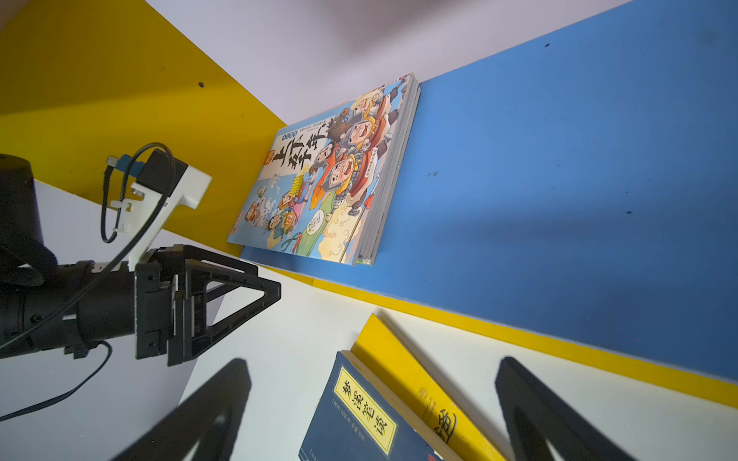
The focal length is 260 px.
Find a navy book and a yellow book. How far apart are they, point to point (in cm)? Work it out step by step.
Navy book: at (365, 426), depth ≈ 28.2 cm
Yellow book: at (378, 348), depth ≈ 32.5 cm
Offset across the image ≈ 6.3 cm
Depth offset = 32.5 − 28.2 = 4.3 cm
Straight-line distance = √(offset across the image² + depth offset²) = √(6.3² + 4.3²) = 7.6 cm
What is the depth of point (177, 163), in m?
0.227
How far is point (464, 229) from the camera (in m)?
0.171
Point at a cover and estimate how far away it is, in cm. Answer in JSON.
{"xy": [308, 202], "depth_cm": 25.6}
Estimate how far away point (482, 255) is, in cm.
15.7
